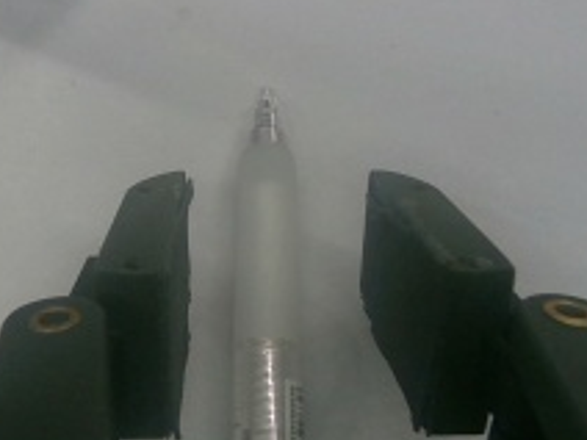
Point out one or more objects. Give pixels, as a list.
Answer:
- clear pen (267, 311)

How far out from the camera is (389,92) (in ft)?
0.457

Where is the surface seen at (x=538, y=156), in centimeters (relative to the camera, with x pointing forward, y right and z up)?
(13.6, 5.2, 1.4)

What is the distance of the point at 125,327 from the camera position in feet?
0.233

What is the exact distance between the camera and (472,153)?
0.441 feet

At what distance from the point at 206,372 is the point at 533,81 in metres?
0.100

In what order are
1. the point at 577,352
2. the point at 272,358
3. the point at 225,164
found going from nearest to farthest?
1. the point at 577,352
2. the point at 272,358
3. the point at 225,164

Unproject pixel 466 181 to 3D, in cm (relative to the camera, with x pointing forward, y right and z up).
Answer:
(13.1, 3.6, 0.8)

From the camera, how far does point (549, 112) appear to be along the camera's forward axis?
0.142 metres

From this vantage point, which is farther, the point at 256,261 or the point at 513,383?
the point at 256,261

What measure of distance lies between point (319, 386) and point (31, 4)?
0.112 meters

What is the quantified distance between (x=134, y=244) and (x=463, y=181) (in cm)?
7.9

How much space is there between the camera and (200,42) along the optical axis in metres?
0.140

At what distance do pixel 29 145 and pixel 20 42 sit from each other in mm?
29

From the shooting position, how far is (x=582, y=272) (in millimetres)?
124

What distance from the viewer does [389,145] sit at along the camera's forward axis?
133mm

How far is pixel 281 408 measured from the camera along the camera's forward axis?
0.103m
